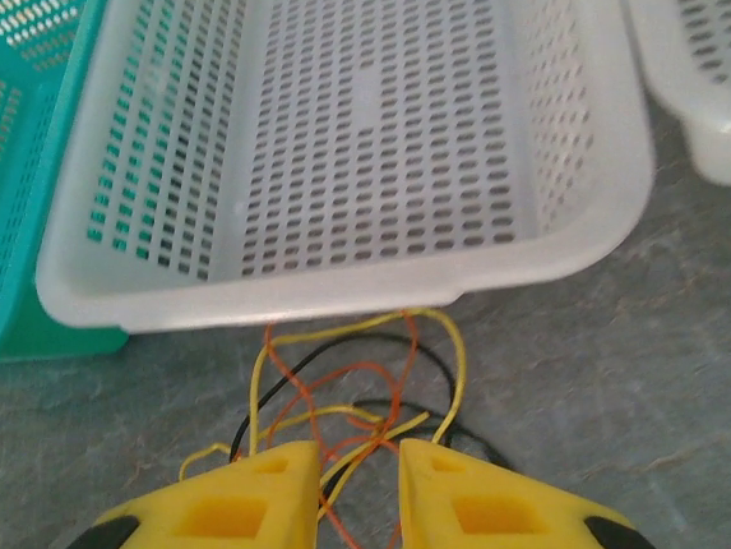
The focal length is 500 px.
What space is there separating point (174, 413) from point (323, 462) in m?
0.108

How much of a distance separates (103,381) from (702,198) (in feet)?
1.223

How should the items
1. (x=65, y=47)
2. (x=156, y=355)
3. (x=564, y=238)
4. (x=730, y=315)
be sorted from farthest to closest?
(x=65, y=47)
(x=156, y=355)
(x=730, y=315)
(x=564, y=238)

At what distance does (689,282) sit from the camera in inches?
9.12

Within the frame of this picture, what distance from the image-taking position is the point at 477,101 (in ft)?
0.979

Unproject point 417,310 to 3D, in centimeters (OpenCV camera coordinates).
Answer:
(2.8, 2.0, 27.3)

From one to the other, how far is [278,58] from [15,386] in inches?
12.43

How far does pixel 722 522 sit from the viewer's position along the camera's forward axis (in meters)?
0.199

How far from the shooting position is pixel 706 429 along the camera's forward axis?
8.30 inches

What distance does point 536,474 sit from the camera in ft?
0.746

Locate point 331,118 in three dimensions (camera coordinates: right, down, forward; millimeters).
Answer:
(-23, -105, 335)

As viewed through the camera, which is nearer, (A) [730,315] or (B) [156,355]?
(A) [730,315]

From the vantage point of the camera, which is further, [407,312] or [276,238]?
[276,238]

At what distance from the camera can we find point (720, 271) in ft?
0.750

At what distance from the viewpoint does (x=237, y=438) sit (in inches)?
10.44

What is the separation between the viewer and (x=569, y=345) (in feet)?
0.790

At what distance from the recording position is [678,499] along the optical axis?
206mm

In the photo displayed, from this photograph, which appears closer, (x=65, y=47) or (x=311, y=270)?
(x=311, y=270)

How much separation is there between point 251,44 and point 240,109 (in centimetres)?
6.2

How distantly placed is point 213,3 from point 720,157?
33.6cm

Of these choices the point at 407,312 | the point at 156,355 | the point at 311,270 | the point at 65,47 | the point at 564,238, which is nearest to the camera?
the point at 564,238

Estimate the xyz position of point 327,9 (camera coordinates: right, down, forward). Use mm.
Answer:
(-29, -200, 374)

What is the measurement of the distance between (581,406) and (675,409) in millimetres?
38
